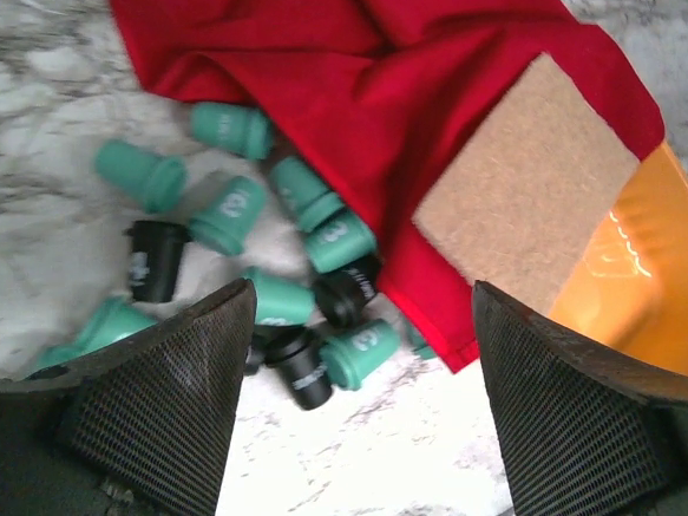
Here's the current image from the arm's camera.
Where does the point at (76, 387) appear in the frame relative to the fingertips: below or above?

below

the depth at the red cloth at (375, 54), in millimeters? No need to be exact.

320

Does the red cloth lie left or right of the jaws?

right

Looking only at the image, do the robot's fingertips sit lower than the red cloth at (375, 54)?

yes

